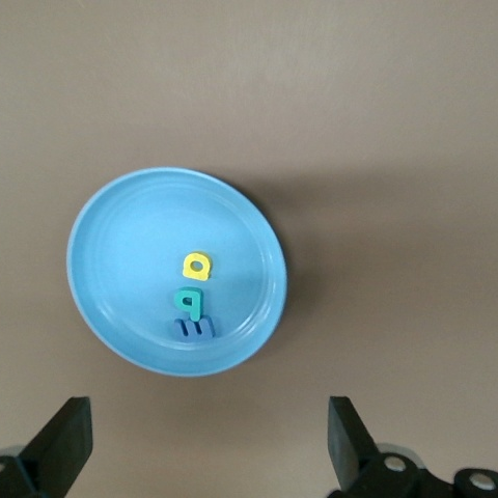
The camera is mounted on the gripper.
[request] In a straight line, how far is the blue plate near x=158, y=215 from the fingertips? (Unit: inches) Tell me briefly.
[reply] 8.7 in from the fingertips.
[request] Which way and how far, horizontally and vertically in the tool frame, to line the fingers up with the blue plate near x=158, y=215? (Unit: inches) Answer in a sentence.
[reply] Move 2.3 in to the left and 3.1 in up.
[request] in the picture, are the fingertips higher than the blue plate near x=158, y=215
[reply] No.
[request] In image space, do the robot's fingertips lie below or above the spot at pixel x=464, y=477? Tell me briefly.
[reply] In the picture, the robot's fingertips are above the spot at pixel x=464, y=477.
